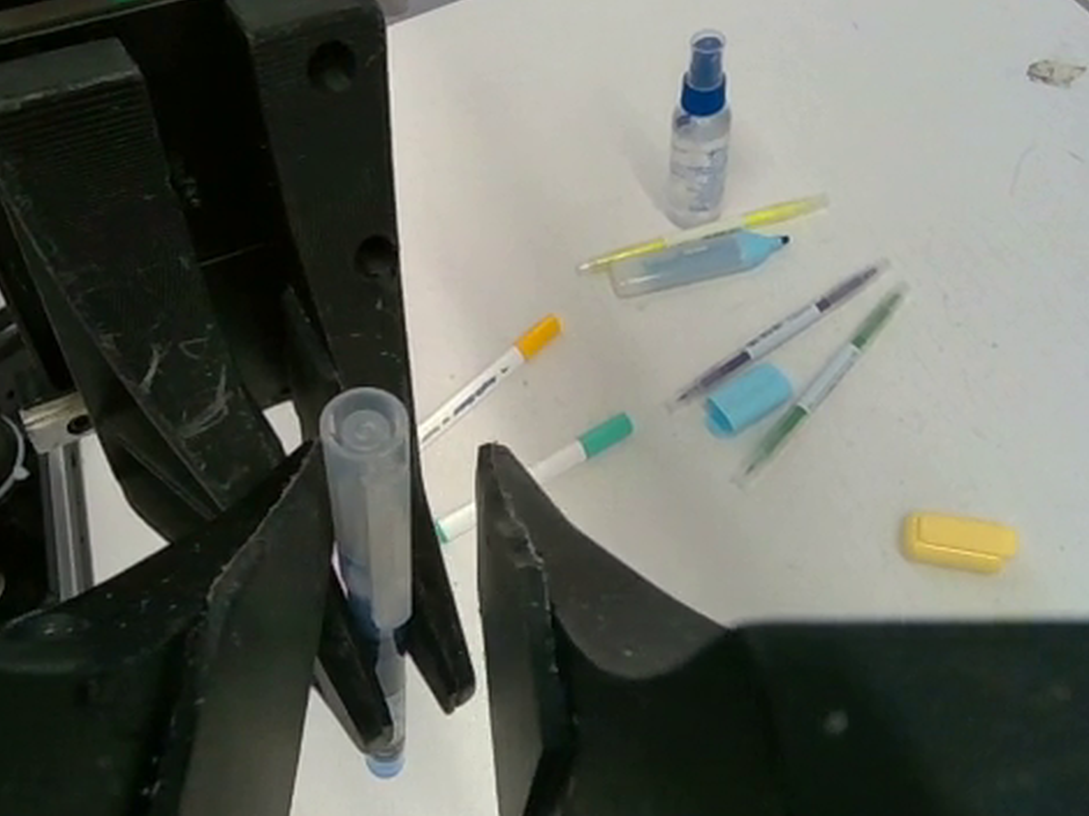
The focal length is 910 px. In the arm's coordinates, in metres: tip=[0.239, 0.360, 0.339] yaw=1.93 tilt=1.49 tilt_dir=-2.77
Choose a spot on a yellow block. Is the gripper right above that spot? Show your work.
Yellow block: at (937, 541)
Where the gripper would land: (412, 485)
Error right in the picture ≈ 0.187 m
Error up in the picture ≈ 0.099 m, ignoring height (the point only appears below the landing spot because of the viewpoint)
Picture right, in the arm's axes = (cos(yaw), sin(yaw)) = (cos(1.93), sin(1.93)) = (-0.352, 0.936)
Picture up, in the arm's axes = (-sin(yaw), cos(yaw)) = (-0.936, -0.352)
Move = error right × picture right + error up × picture up = 0.187 × (-0.352, 0.936) + 0.099 × (-0.936, -0.352) = (-0.158, 0.140) m
Target = tip + move = (0.239, 0.360) + (-0.158, 0.140) = (0.081, 0.500) m
Distance to move = √((-0.158)² + 0.140²) = 0.211 m
Lined up (within 0.02 m)? 0.211 ≥ 0.02, so no
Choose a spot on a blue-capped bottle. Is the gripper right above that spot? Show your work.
Blue-capped bottle: at (700, 119)
Where the gripper would land: (412, 485)
Error right in the picture ≈ 0.106 m
Error up in the picture ≈ 0.307 m
Picture right, in the arm's axes = (cos(yaw), sin(yaw)) = (cos(1.93), sin(1.93)) = (-0.352, 0.936)
Picture up, in the arm's axes = (-sin(yaw), cos(yaw)) = (-0.936, -0.352)
Move = error right × picture right + error up × picture up = 0.106 × (-0.352, 0.936) + 0.307 × (-0.936, -0.352) = (-0.325, -0.009) m
Target = tip + move = (0.239, 0.360) + (-0.325, -0.009) = (-0.086, 0.351) m
Distance to move = √((-0.325)² + (-0.009)²) = 0.325 m
Lined up (within 0.02 m)? 0.325 ≥ 0.02, so no
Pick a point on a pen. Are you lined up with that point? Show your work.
Pen: at (793, 325)
Where the gripper would land: (412, 485)
Error right in the picture ≈ 0.149 m
Error up in the picture ≈ 0.229 m
Picture right, in the arm's axes = (cos(yaw), sin(yaw)) = (cos(1.93), sin(1.93)) = (-0.352, 0.936)
Picture up, in the arm's axes = (-sin(yaw), cos(yaw)) = (-0.936, -0.352)
Move = error right × picture right + error up × picture up = 0.149 × (-0.352, 0.936) + 0.229 × (-0.936, -0.352) = (-0.267, 0.059) m
Target = tip + move = (0.239, 0.360) + (-0.267, 0.059) = (-0.028, 0.419) m
Distance to move = √((-0.267)² + 0.059²) = 0.273 m
Lined up (within 0.02 m)? 0.273 ≥ 0.02, so no
